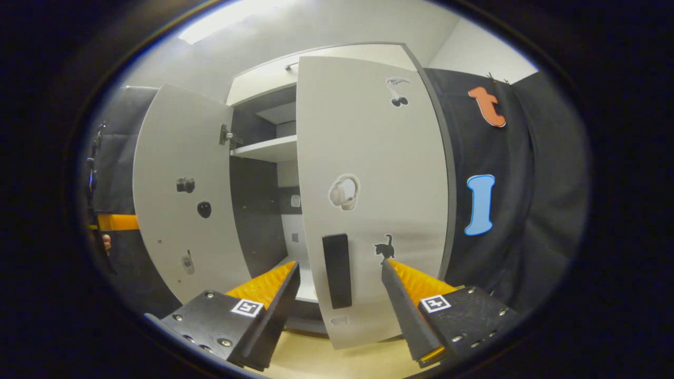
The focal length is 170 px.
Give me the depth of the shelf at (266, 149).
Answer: 0.380 m.
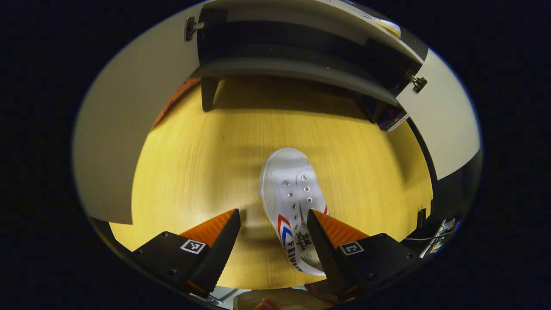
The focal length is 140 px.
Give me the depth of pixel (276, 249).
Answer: 0.158 m.
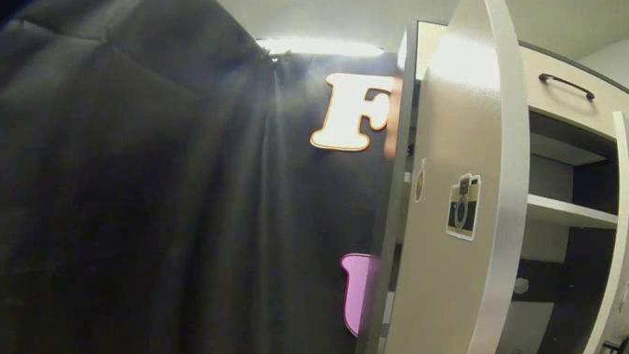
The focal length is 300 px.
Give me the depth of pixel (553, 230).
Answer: 0.538 m.
